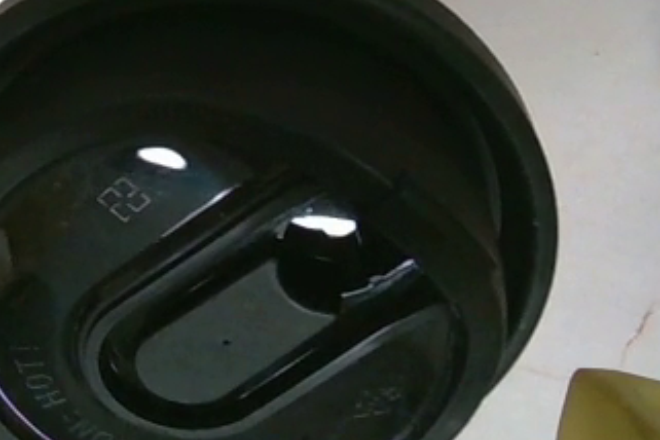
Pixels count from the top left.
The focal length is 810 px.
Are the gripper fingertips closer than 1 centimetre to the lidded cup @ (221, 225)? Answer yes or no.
No

